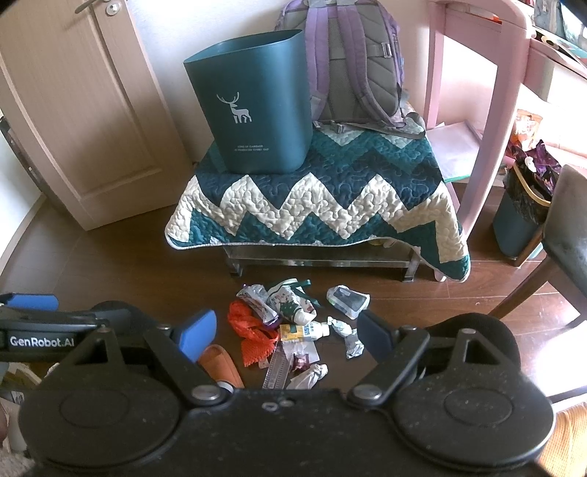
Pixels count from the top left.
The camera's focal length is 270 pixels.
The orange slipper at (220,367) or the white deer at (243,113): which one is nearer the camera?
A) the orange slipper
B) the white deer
B)
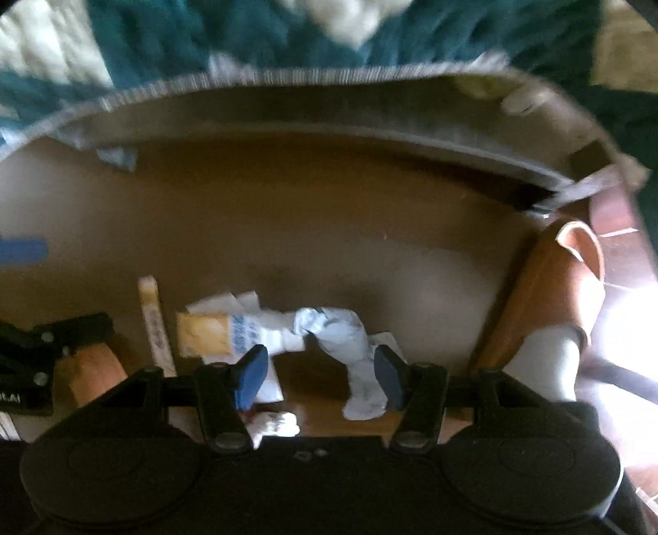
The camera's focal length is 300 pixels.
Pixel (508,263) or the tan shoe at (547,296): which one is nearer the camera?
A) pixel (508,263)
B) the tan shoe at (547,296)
B)
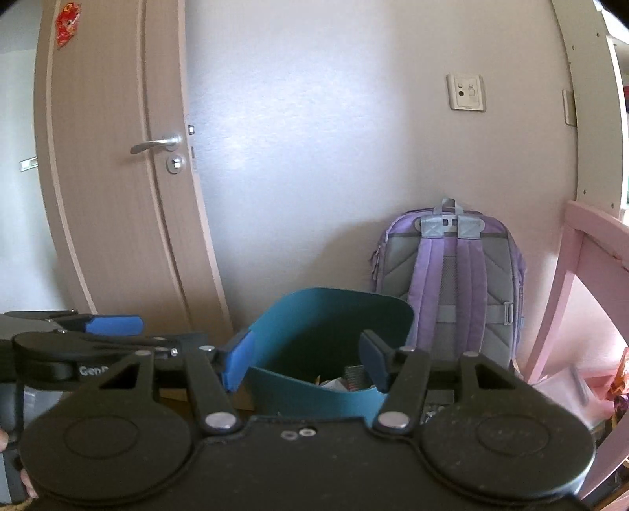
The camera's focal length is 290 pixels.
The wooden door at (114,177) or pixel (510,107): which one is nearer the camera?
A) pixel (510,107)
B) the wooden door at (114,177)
A)
